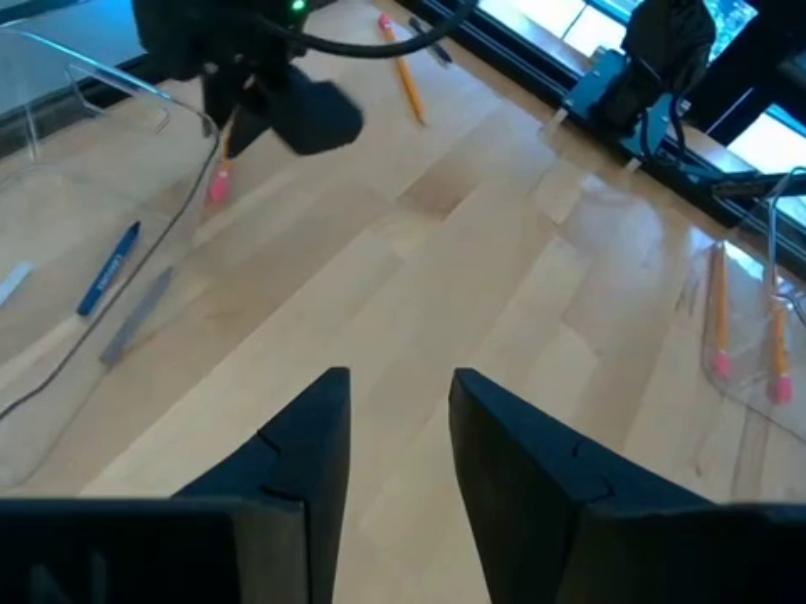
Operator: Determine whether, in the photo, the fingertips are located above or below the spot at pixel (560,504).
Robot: In the photo, the fingertips are above the spot at pixel (560,504).
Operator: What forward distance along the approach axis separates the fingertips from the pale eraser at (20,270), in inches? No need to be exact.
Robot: The forward distance from the fingertips along the tool axis to the pale eraser at (20,270) is 10 inches.
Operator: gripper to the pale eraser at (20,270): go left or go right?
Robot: To bring the tool in line with the pale eraser at (20,270), nudge it left.
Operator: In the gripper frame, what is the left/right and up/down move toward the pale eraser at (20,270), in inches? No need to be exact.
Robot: To center the pale eraser at (20,270) on the tool axis, the gripper moves 9 inches left and 2 inches down.
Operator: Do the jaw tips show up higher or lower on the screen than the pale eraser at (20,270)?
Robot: The jaw tips are lower in the photo.
